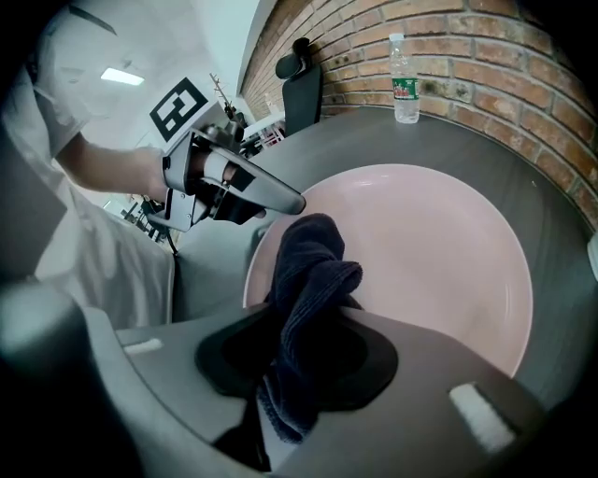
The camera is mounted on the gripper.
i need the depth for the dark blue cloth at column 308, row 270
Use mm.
Close to 92 mm.
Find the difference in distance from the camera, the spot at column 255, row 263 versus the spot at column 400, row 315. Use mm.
The spot at column 255, row 263 sits 45 mm further back.
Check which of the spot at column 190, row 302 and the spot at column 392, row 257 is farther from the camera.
The spot at column 190, row 302 is deeper.
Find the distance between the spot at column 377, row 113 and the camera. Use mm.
Looks like 343 mm.
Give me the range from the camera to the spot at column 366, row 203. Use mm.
Estimated at 155 mm.
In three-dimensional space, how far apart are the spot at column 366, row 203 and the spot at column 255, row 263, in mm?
Straight line: 140 mm.
